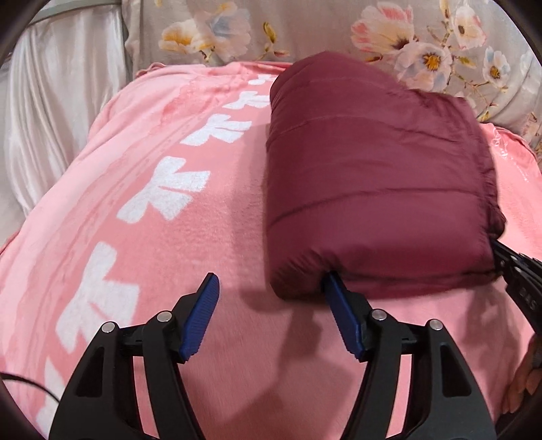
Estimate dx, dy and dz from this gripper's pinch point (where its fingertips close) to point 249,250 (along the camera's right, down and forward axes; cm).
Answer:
(-1.7, -1.0, 3.2)

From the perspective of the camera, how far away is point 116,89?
40.1 cm

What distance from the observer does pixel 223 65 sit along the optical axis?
1.672 feet

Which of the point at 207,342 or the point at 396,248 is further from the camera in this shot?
the point at 207,342

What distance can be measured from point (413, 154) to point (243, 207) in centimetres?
14.8

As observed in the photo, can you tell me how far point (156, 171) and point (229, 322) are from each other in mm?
215

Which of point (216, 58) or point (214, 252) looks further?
point (216, 58)

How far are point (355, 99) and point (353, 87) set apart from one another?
20mm

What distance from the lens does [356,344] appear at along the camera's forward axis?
0.063m

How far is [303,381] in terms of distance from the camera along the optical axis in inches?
3.83

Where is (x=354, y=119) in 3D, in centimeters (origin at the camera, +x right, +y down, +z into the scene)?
(5.6, -6.7, 12.0)

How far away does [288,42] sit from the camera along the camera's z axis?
41.7 cm

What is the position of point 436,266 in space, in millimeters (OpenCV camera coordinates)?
(96, 27, 91)

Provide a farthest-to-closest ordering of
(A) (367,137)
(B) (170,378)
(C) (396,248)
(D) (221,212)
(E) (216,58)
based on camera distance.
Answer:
(E) (216,58), (D) (221,212), (A) (367,137), (C) (396,248), (B) (170,378)

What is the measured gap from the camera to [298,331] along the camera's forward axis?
0.394 ft

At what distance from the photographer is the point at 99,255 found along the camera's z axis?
0.515ft

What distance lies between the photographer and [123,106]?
363 mm

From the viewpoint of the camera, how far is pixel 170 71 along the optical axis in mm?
425

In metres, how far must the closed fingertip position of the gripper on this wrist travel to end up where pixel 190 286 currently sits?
0.062

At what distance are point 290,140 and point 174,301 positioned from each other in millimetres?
139

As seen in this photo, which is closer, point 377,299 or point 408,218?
point 408,218

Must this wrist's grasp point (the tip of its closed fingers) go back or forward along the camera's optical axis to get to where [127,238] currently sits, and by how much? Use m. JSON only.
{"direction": "forward", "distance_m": 0.040}

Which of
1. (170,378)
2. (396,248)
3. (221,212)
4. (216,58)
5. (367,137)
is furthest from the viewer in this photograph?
(216,58)

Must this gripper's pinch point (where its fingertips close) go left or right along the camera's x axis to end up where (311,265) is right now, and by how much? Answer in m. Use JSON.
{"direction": "right", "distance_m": 0.020}

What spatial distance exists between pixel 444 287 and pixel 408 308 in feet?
0.111

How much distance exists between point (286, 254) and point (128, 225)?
0.575 feet

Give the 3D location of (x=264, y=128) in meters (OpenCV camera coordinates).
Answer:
(-0.010, -0.144, 0.306)
